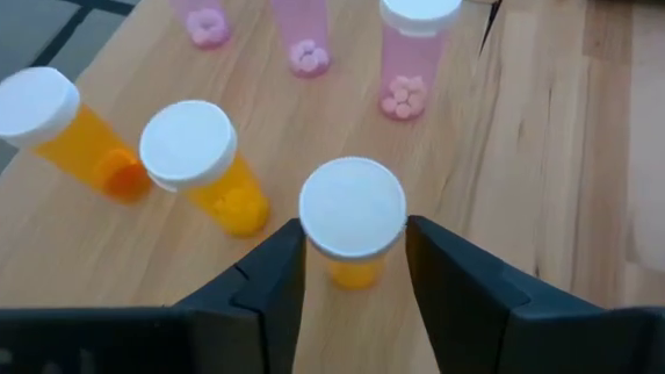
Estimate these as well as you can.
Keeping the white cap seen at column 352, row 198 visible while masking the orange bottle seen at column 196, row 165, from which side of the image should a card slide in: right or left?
Left
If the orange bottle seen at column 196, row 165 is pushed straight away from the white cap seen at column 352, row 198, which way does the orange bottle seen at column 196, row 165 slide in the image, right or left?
Left
